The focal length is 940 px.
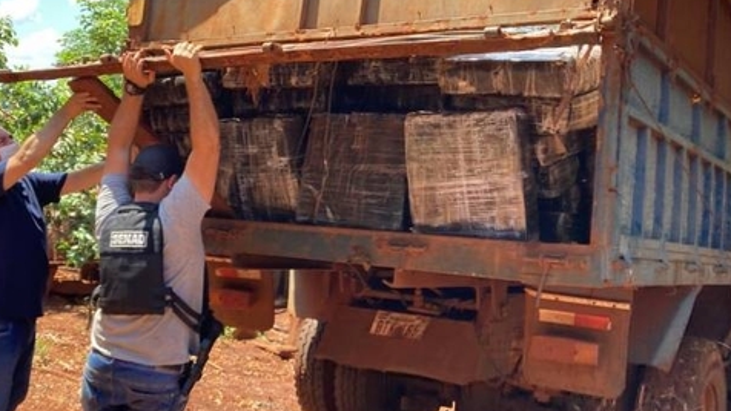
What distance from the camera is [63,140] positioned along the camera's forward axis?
32.2 feet

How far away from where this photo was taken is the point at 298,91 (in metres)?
4.17

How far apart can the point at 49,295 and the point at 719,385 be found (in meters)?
6.76

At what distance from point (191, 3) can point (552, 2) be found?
5.77ft

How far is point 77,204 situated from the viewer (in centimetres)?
970

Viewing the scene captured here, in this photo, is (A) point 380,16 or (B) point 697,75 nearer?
(A) point 380,16

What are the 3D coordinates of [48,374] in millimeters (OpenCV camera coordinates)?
(-2299, 1231, 6767)

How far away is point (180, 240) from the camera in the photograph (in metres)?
3.12

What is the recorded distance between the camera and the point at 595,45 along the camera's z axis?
3406 mm

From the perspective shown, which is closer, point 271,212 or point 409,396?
point 271,212

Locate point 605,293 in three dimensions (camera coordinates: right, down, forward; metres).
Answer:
(0.97, 0.36, 3.85)

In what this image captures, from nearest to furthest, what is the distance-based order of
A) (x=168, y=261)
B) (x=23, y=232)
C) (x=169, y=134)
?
(x=168, y=261) < (x=23, y=232) < (x=169, y=134)

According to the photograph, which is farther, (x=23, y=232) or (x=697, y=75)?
(x=697, y=75)

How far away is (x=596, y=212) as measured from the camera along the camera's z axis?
140 inches

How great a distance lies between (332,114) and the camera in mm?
4082

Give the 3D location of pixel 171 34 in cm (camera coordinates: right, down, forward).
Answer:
(-93, -82, 449)

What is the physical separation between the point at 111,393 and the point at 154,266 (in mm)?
457

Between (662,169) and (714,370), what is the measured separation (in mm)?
1357

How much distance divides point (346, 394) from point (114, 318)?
2779 mm

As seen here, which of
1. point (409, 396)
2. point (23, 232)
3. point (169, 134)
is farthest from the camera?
point (409, 396)

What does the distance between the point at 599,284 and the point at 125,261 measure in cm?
172

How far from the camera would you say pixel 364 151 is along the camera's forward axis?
3992 mm

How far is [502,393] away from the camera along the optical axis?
16.6 feet
